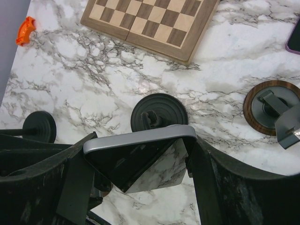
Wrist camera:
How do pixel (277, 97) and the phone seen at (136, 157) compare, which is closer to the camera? Going with the phone seen at (136, 157).
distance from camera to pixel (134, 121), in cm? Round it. It's about 36 cm away.
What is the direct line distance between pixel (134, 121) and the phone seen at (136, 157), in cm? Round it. I get 24 cm.
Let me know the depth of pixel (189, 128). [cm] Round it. Maybe 12 cm.
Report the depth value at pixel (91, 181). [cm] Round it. About 13 cm from the camera.
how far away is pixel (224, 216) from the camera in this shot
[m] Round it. Roughly 0.08 m.
